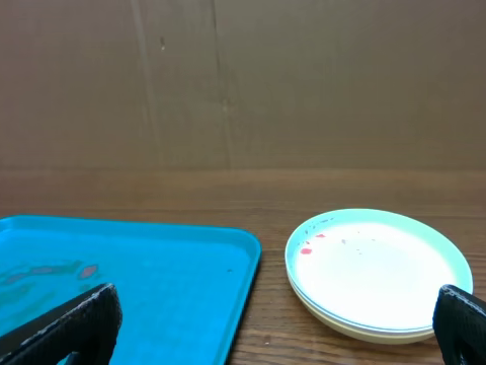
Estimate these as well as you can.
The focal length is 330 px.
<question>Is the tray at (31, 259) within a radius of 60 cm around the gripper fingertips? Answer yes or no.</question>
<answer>Yes</answer>
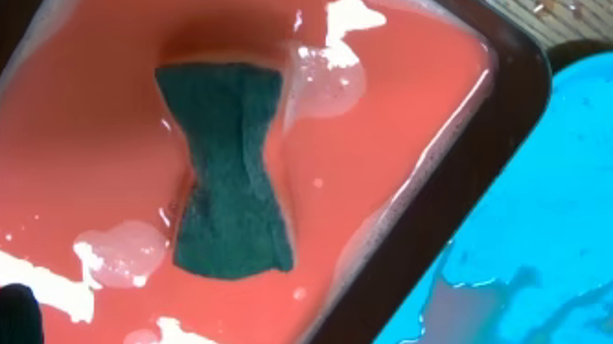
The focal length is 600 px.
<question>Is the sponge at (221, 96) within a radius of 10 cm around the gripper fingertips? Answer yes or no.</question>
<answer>No</answer>
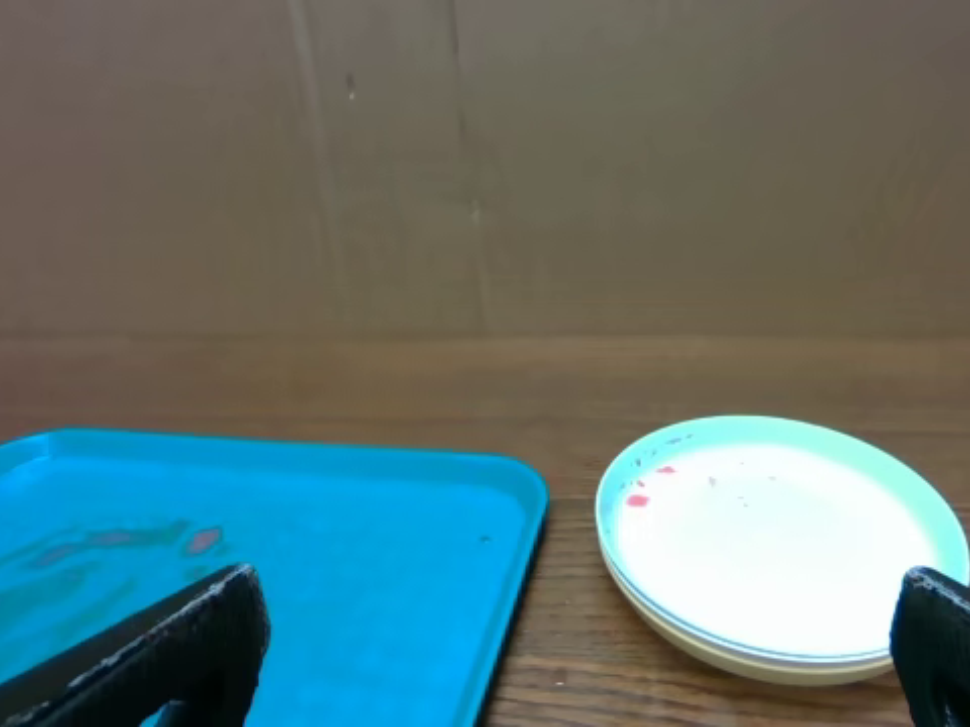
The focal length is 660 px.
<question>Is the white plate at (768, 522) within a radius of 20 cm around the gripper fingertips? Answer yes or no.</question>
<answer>No</answer>
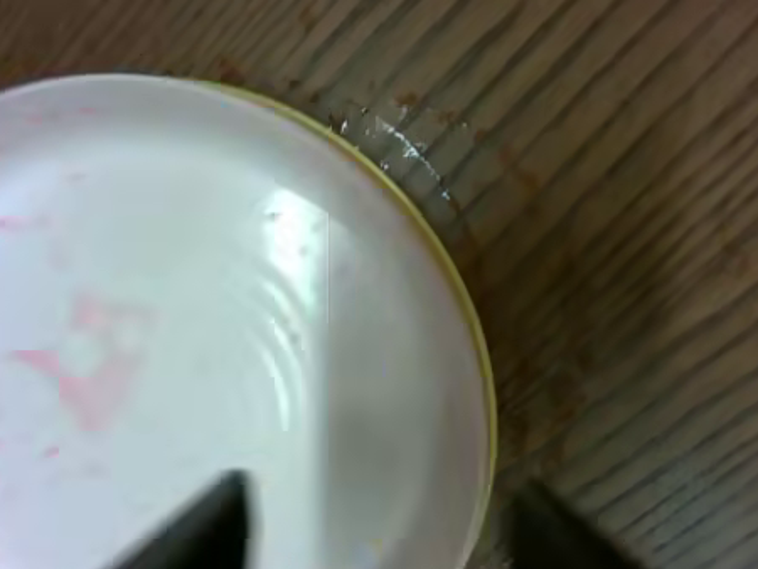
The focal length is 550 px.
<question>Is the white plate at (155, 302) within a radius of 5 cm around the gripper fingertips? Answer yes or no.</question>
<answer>No</answer>
